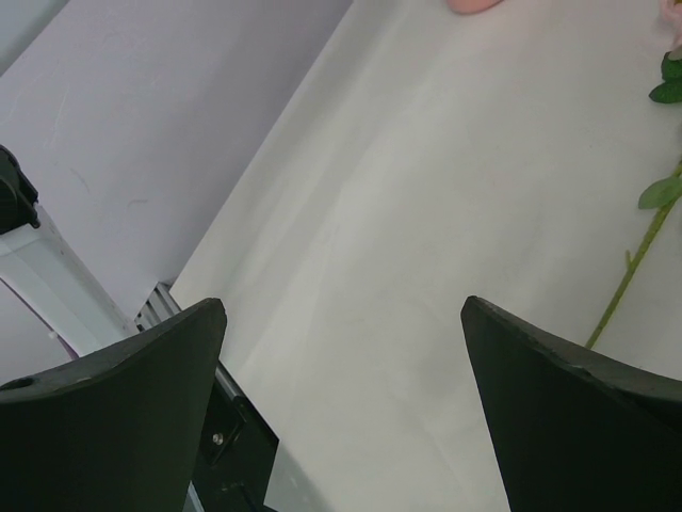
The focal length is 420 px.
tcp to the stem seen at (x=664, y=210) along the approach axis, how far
Still 153 mm.
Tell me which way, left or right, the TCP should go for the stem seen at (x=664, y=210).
Right!
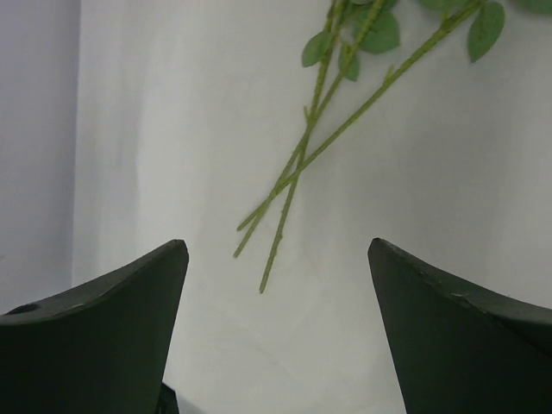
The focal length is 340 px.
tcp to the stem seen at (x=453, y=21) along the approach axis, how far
Still 161 mm.
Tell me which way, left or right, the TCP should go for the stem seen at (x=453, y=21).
Right!
